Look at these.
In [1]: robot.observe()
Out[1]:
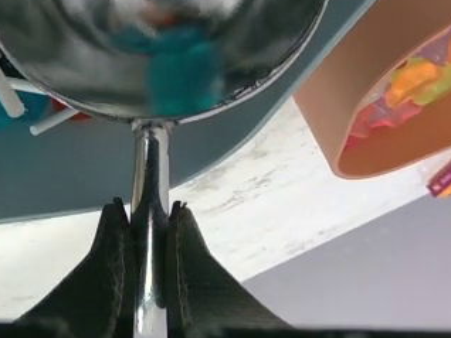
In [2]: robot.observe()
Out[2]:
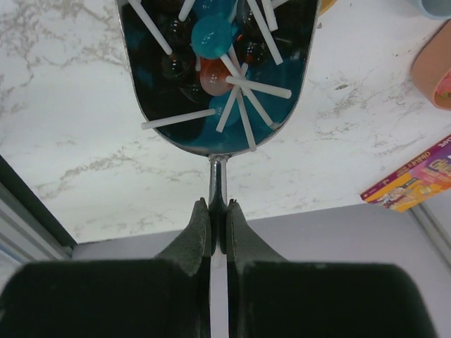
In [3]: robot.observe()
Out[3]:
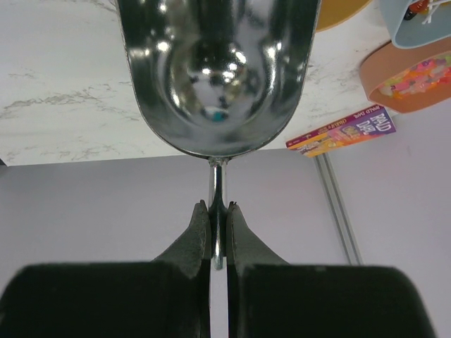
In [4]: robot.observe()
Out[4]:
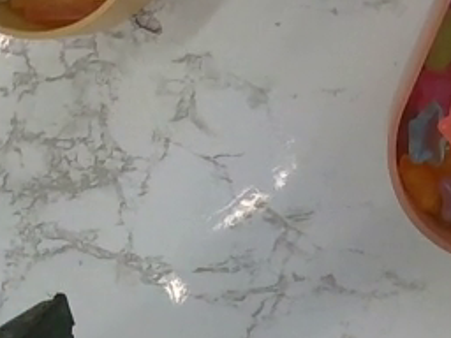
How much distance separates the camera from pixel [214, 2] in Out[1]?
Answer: 0.107 meters
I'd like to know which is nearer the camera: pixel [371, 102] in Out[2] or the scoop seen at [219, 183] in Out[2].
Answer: The scoop seen at [219, 183] in Out[2]
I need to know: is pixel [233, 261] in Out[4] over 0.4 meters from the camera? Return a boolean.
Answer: False
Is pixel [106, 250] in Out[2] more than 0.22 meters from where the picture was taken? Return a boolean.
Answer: True
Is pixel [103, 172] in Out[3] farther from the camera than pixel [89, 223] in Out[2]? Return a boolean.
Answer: True
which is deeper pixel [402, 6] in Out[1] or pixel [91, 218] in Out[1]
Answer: Pixel [91, 218] in Out[1]
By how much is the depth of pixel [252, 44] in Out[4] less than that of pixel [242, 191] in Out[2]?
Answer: 0.160 meters
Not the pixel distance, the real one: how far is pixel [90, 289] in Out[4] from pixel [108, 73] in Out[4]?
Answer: 0.090 meters
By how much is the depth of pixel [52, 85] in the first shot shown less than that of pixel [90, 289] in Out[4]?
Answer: 0.188 meters
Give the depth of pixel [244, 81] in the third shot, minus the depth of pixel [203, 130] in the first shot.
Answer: -0.046 meters
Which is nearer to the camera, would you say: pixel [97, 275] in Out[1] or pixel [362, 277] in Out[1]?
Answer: Pixel [97, 275] in Out[1]
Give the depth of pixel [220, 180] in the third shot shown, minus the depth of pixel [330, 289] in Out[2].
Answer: 0.088 meters
